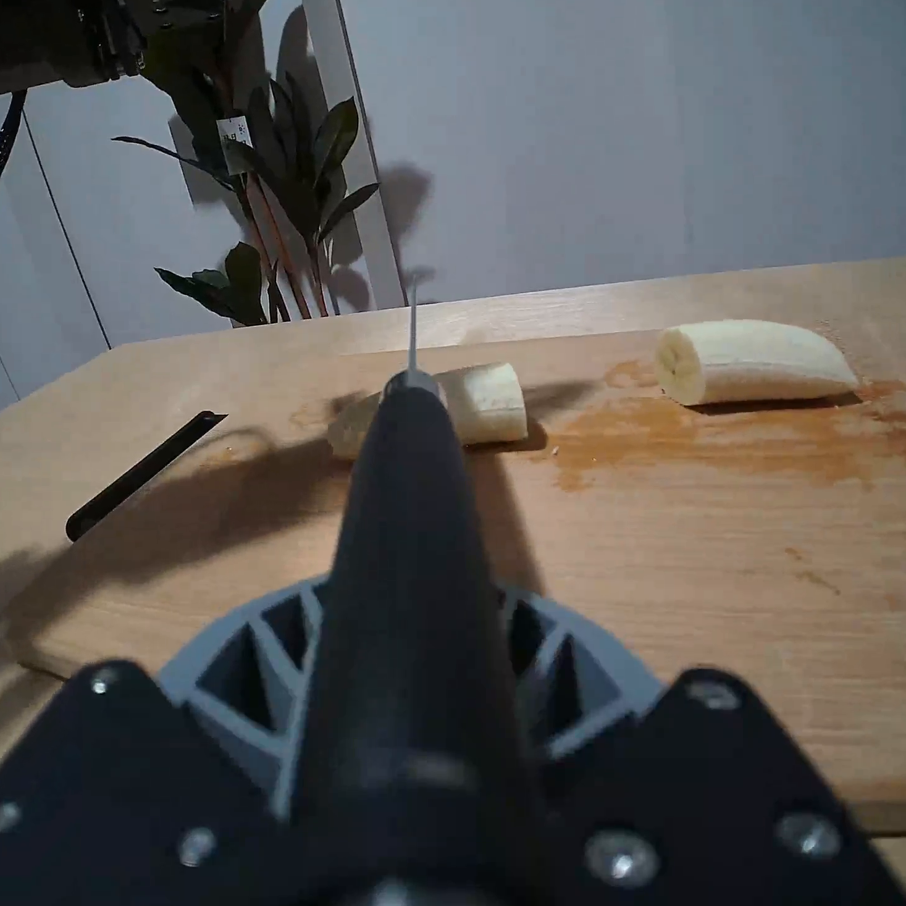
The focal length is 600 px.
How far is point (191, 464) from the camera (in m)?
0.30
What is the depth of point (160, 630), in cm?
19.2
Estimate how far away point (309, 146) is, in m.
1.43
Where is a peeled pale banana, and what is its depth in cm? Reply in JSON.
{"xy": [710, 361], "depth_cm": 22.3}
